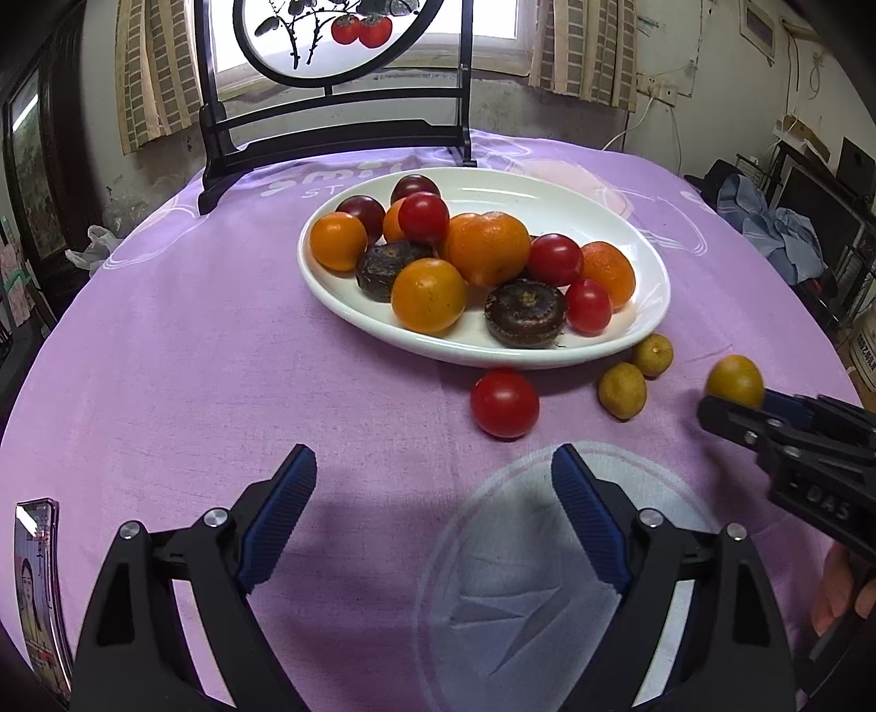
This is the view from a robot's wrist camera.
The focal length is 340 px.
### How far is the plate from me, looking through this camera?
Seen from the camera, the plate lies at a depth of 27.7 centimetres.

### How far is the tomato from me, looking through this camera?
Seen from the camera, the tomato lies at a depth of 13.2 centimetres.

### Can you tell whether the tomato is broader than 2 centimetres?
yes

